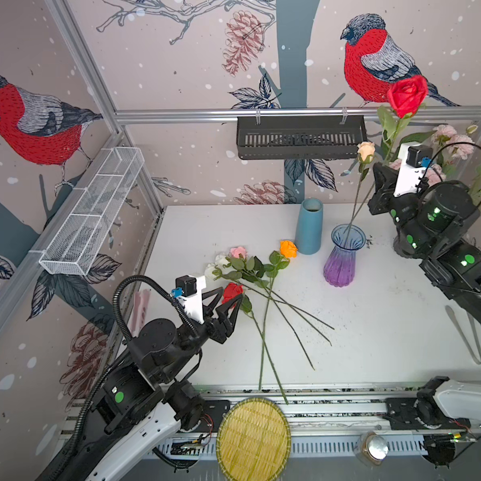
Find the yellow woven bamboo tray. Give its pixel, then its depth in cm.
(253, 439), 70.4 cm
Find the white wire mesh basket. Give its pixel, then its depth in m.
(71, 255), 0.702 m
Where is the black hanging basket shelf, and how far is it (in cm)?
(288, 136), 110.3 cm
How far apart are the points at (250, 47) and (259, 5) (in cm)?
10.4
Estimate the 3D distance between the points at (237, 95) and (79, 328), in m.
0.839
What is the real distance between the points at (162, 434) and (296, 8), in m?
1.081
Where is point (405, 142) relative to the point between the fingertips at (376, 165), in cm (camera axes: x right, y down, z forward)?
1.6, -1.4, -10.8
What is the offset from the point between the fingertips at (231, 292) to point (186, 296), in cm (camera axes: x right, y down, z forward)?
-6.2, -1.7, -11.7
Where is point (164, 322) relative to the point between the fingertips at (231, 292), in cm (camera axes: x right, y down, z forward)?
-8.1, 1.6, -16.9
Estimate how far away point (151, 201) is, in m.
1.231
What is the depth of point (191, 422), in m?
0.659
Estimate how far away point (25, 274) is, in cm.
60.7
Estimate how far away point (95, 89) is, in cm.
87.6
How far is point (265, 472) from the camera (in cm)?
65.9
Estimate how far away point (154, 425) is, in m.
0.601
